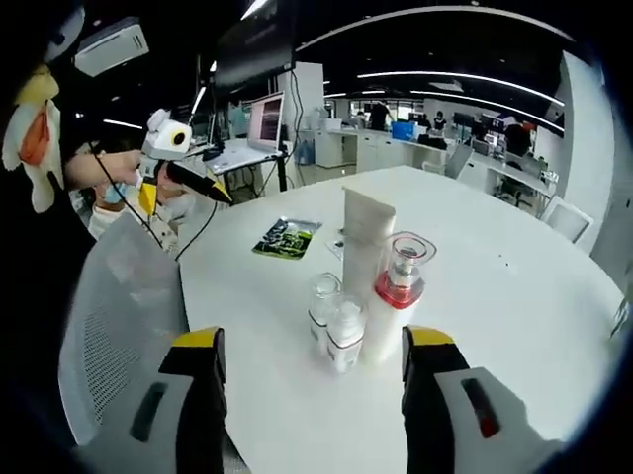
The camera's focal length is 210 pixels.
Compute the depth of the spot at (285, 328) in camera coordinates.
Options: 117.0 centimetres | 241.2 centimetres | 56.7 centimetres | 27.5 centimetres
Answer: 27.5 centimetres
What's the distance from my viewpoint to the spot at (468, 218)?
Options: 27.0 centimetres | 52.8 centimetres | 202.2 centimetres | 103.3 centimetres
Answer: 52.8 centimetres
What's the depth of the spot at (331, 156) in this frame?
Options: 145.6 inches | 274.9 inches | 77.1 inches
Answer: 145.6 inches
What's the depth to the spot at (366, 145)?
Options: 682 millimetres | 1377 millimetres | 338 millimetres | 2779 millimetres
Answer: 2779 millimetres
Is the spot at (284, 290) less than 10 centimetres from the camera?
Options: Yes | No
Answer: No
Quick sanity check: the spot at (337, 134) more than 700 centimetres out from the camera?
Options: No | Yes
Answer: No
